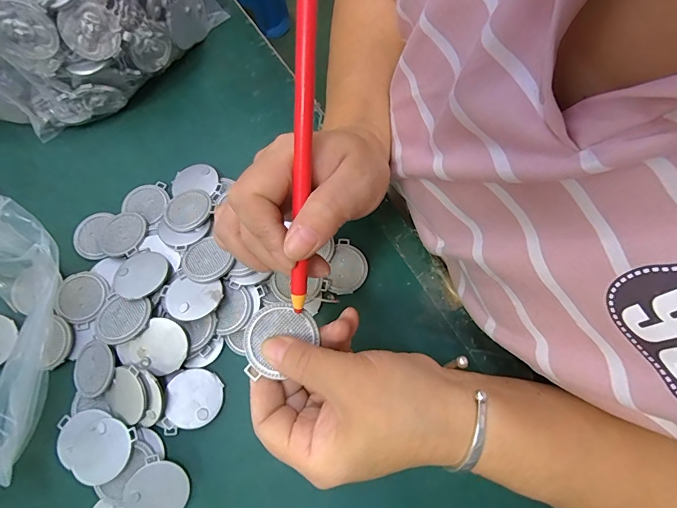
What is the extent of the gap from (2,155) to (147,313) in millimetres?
228

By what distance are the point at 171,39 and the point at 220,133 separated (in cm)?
8.7

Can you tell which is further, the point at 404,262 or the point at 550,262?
the point at 404,262

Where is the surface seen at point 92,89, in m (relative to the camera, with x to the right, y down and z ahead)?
(-0.203, -0.135, 0.321)

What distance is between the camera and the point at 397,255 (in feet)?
1.063

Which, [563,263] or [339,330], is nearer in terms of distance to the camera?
[563,263]

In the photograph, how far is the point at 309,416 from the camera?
0.198m

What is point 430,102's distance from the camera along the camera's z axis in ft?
0.711

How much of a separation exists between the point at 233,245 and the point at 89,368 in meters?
0.168

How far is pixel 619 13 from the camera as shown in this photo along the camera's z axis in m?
0.133

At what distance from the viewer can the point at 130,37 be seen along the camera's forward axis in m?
0.304

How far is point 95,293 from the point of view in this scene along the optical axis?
1.004ft

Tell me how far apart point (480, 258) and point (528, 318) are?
40mm

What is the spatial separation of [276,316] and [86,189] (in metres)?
0.240

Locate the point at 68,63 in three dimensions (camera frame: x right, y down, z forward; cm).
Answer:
(-20.8, -14.6, 29.9)

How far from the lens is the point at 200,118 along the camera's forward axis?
36.2 cm

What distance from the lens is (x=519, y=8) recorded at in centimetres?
15.3

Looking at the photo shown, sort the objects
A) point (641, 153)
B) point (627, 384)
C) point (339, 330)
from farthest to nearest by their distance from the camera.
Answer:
1. point (339, 330)
2. point (627, 384)
3. point (641, 153)

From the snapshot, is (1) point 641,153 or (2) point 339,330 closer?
(1) point 641,153

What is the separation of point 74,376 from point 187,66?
0.292 m

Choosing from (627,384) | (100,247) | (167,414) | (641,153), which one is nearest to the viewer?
(641,153)

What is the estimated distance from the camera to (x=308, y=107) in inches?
7.19

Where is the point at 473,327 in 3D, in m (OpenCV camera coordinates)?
(0.107, 0.058, 0.308)
